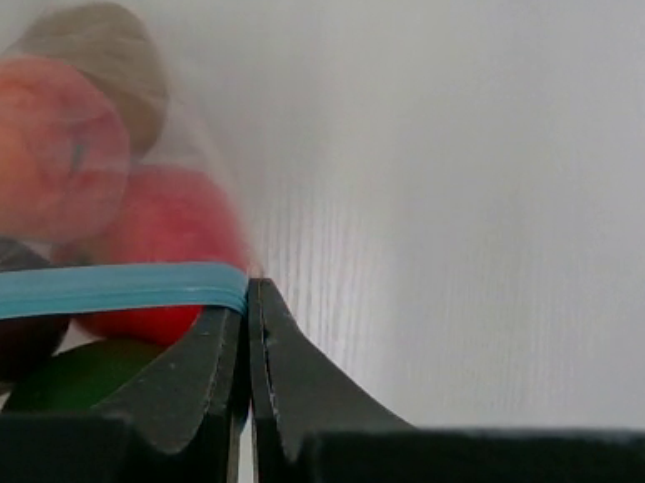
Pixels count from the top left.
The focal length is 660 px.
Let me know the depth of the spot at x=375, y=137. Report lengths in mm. 342 mm
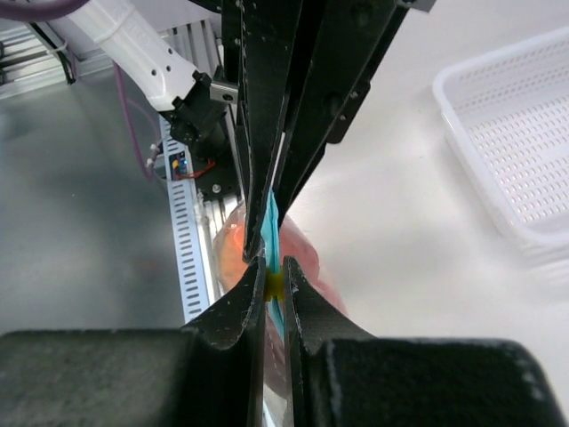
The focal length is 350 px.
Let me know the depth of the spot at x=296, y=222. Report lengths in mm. 528 mm
